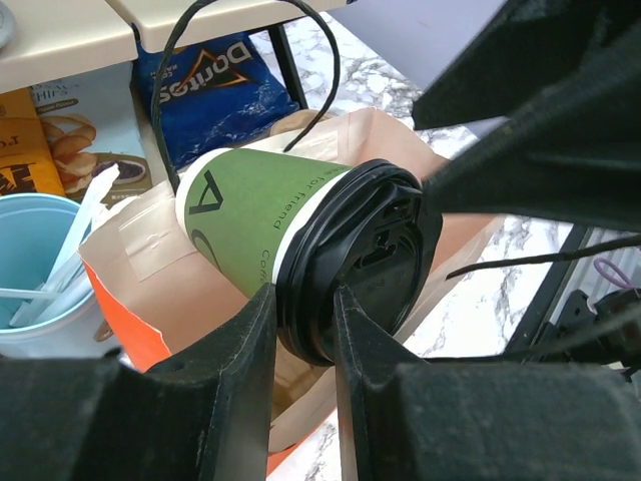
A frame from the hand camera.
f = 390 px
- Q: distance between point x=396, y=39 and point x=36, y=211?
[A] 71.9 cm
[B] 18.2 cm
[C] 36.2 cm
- [A]
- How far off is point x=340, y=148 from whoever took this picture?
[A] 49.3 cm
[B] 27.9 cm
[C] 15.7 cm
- [B]
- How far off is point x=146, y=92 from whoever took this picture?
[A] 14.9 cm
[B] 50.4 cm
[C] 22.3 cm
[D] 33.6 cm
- [B]
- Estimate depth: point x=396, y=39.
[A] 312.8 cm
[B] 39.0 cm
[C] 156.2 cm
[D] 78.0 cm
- [D]
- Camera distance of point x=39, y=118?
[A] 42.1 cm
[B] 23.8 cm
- [A]
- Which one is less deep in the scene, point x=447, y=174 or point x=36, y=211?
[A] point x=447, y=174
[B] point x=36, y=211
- [A]
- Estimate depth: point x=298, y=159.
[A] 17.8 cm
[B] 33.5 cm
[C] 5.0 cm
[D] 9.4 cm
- [A]
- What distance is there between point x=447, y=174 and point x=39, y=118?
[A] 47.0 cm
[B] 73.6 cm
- [A]
